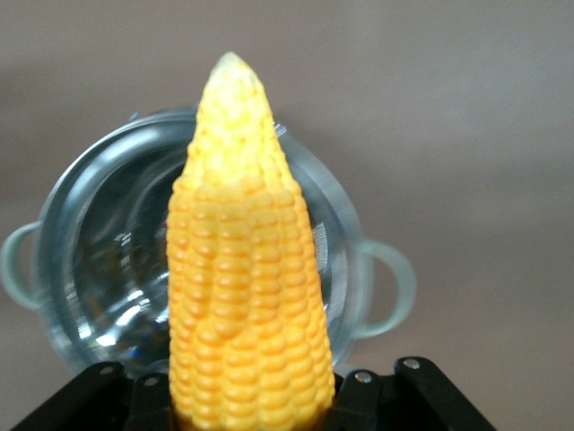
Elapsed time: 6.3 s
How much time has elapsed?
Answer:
6.3 seconds have elapsed.
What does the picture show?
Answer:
A robot gripper is at an ear of yellow corn, above a shiny metal pot with two pale handles on a plain brownish-grey surface.
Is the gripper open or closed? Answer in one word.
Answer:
Open
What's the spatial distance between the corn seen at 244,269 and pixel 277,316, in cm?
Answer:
Approximately 1.7 cm
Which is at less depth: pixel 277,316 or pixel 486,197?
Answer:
Pixel 277,316
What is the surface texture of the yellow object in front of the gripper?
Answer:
It is bumpy, covered in rows of rounded kernels.
